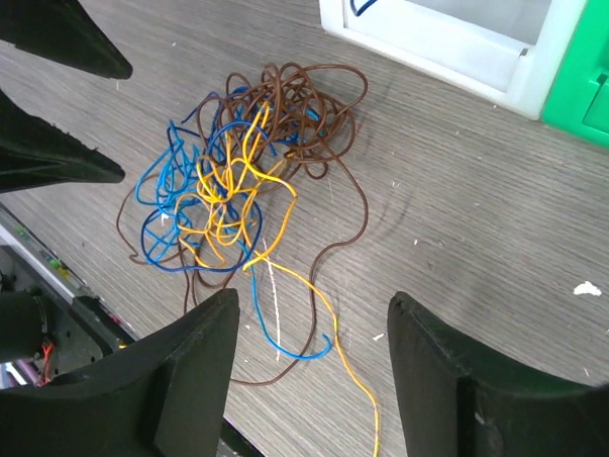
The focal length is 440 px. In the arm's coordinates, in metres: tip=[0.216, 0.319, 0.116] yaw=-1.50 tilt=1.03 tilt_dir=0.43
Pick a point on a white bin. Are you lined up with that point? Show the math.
White bin: pixel (489, 44)
Spot straight below the gripper: (408, 290)
Offset right in the picture ~ 0.052 m
Offset up in the picture ~ 0.102 m
Picture right, in the arm's axes = (cos(yaw), sin(yaw)) = (cos(-1.50), sin(-1.50)) = (0.071, -0.997)
Picture up, in the arm's axes = (-sin(yaw), cos(yaw)) = (0.997, 0.071)
Move = offset right * picture right + offset up * picture up = 0.052 * (0.071, -0.997) + 0.102 * (0.997, 0.071) = (0.105, -0.045) m
New position = tip + move = (0.216, 0.319) + (0.105, -0.045) = (0.321, 0.274) m
Distance to move = sqrt(0.105**2 + (-0.045)**2) = 0.114 m
Lined up (within 0.02 m)? 0.114 >= 0.02, so no
